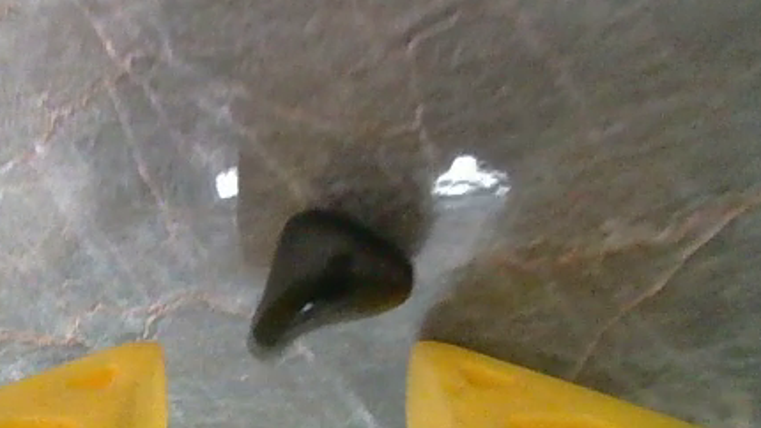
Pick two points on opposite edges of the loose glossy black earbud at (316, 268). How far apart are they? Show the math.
Actual span: about 1.4 cm
Opposite edges: (297, 215), (337, 323)
Span in pixels = sqrt((337 - 297)^2 + (323 - 215)^2) = 115 px
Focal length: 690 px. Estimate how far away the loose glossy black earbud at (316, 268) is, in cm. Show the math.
Distance from the camera = focal length * actual span / span in pixels = 690 * 1.4 / 115 = 8.4 cm
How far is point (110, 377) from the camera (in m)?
0.08
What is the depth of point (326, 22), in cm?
7.4
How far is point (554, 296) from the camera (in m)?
0.08
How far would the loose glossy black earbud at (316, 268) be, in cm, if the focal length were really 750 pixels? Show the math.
Distance from the camera = focal length * actual span / span in pixels = 750 * 1.4 / 115 = 9.1 cm
